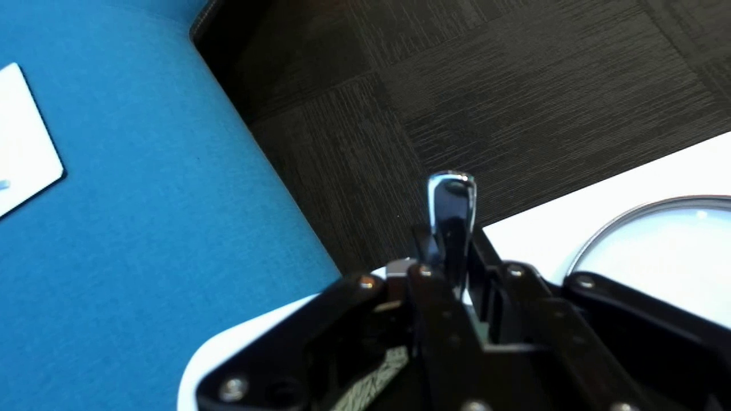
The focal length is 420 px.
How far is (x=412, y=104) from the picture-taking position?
3.173 feet

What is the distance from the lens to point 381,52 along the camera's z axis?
40.30 inches

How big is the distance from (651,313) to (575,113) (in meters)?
0.900

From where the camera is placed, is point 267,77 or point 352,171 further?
point 267,77

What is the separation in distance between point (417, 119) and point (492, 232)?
0.753 meters

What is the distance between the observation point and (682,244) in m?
0.222

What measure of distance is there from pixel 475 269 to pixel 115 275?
439 mm

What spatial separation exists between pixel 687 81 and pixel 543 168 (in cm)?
35.3

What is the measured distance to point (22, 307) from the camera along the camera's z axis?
45.7cm

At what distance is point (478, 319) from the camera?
0.143 metres

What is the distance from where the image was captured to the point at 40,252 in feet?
1.560

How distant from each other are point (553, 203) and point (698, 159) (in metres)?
0.084

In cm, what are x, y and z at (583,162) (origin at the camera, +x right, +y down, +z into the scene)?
(44.1, -8.9, 86.1)

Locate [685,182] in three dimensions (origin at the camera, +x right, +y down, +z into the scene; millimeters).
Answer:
(174, -13, 230)

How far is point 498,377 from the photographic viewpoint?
79 millimetres

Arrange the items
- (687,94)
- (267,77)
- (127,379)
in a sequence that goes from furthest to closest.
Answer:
(267,77) → (687,94) → (127,379)

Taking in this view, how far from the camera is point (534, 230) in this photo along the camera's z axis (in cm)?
23.1

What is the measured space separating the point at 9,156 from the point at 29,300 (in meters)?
0.191

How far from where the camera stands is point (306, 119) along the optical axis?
1.004 meters

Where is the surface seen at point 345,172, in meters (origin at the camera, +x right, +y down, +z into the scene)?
(-0.052, -0.078, 0.948)

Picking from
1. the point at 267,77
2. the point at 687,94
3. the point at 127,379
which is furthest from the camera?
the point at 267,77

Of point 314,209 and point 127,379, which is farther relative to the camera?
point 314,209

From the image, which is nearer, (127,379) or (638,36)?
(127,379)
